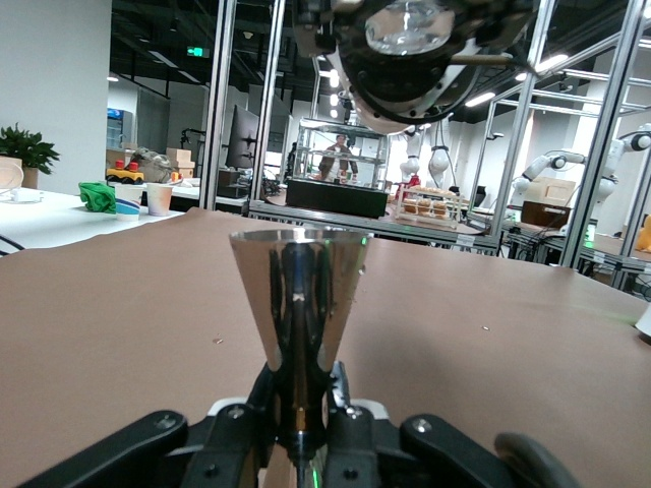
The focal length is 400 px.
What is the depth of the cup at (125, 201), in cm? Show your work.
True size ≈ 5.7 cm
Edges: (116, 201), (140, 203)
Size in the image = √((140 − 116)² + (203 − 201)²) = 24 px
Distance = focal length × true size ÷ size in the image = 400 × 5.7 ÷ 24 = 95.0 cm
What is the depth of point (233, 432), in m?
0.11
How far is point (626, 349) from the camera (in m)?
0.56
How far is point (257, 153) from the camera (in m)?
1.83
